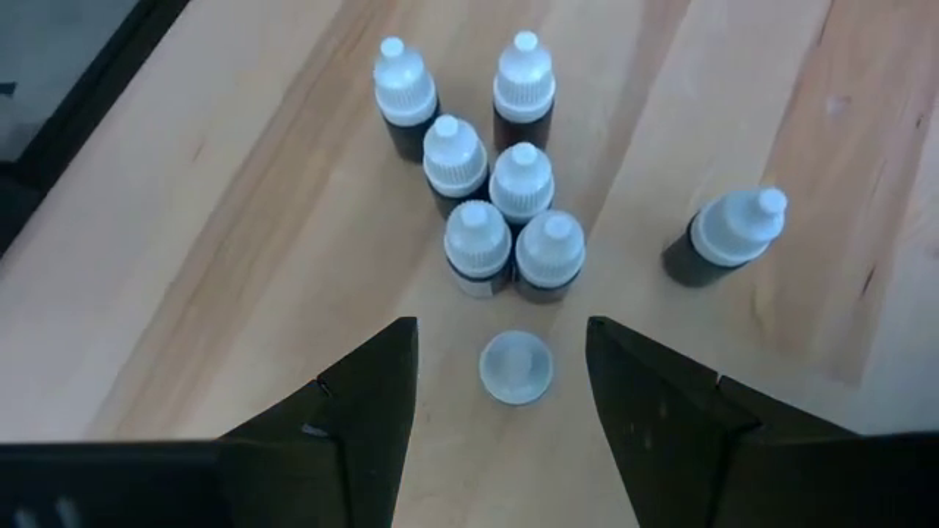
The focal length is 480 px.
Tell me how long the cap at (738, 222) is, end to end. Approximately 0.024m.
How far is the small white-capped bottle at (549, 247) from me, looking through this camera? Approximately 0.115m.
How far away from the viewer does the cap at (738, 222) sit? Approximately 0.112m.
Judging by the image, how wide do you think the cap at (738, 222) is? Approximately 0.017m.
